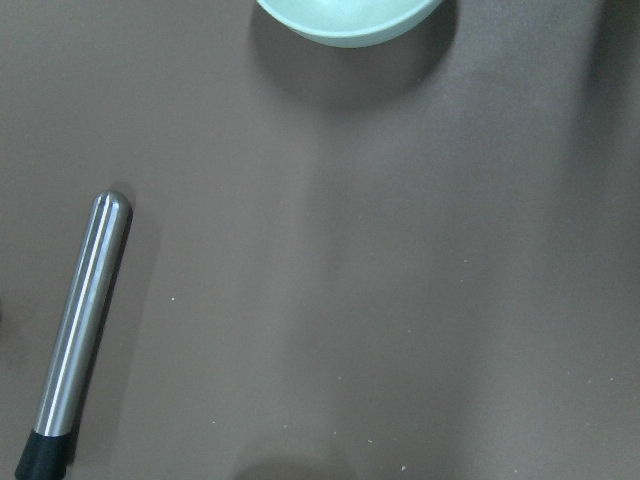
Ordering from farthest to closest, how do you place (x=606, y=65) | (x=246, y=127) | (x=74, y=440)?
(x=74, y=440) → (x=246, y=127) → (x=606, y=65)

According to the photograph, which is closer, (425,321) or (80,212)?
(425,321)

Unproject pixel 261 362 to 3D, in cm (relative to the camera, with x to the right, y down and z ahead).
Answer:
(-3.9, 8.2, 30.5)

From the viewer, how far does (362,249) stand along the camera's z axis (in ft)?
0.956

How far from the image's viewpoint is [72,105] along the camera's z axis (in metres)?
0.347

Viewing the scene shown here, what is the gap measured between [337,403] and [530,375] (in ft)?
0.380

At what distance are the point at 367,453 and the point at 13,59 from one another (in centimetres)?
39.3

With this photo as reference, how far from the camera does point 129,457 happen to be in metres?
0.325

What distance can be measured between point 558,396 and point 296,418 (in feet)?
0.515

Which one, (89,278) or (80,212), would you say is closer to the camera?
(89,278)

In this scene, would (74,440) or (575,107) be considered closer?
(575,107)

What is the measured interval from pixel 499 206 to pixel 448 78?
8.4 cm

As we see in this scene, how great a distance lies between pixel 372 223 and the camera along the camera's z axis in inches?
11.43

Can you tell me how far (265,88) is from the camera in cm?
31.1

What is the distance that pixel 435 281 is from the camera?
0.280 m

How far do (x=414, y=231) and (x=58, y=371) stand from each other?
0.258 meters

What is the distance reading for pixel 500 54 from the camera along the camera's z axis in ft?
0.905

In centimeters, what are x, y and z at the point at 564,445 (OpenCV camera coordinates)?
(13.7, 11.7, 26.0)

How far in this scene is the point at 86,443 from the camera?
33.4 cm

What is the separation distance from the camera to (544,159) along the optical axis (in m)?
0.268

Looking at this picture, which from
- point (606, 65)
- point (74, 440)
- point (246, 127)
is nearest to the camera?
point (606, 65)

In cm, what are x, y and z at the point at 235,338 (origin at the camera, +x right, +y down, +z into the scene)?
(-5.7, 6.7, 31.0)

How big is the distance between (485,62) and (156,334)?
0.915 ft
